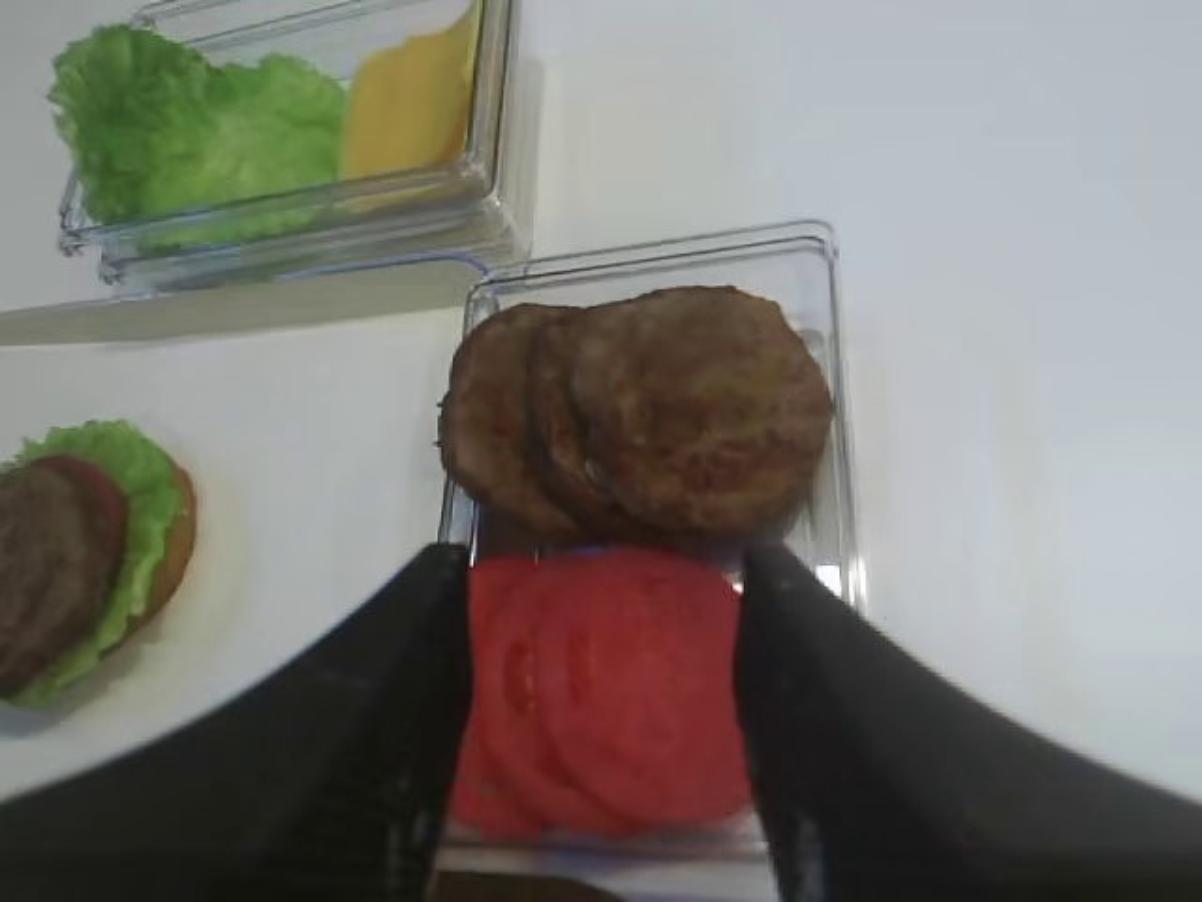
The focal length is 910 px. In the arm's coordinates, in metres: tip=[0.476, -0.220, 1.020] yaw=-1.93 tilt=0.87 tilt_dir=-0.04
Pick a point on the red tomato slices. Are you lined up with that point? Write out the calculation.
Red tomato slices: at (611, 686)
Spot straight below the gripper: (817, 747)
Offset right in the image ≈ -0.054 m
Offset up in the image ≈ 0.015 m
Image right, in the arm's axes = (cos(yaw), sin(yaw)) = (cos(-1.93), sin(-1.93)) = (-0.352, -0.936)
Image up, in the arm's axes = (-sin(yaw), cos(yaw)) = (0.936, -0.352)
Move = offset right * image right + offset up * image up = -0.054 * (-0.352, -0.936) + 0.015 * (0.936, -0.352) = (0.033, 0.045) m
New position = tip + move = (0.476, -0.220) + (0.033, 0.045) = (0.509, -0.175) m
Distance to move = sqrt(0.033^2 + 0.045^2) = 0.056 m
Lined up (within 0.02 m)? 0.056 >= 0.02, so no
